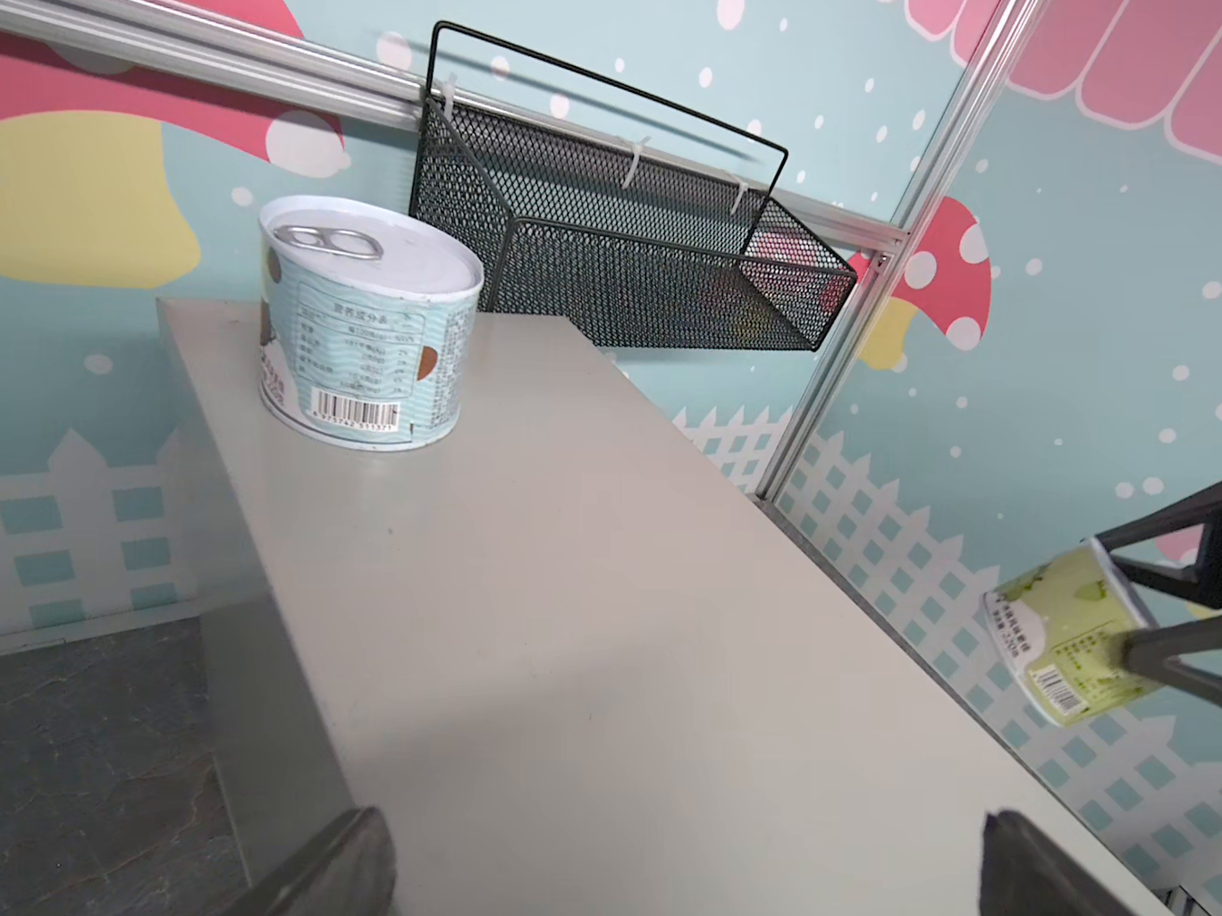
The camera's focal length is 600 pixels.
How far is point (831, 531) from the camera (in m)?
1.019
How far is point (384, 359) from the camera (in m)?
0.213
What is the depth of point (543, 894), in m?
0.141
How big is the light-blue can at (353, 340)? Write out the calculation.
Physical size ≈ 9.1 cm
Opposite edges: (335, 444), (378, 208)
Size in the image = √((378 − 335)² + (444 − 208)²) = 240 px
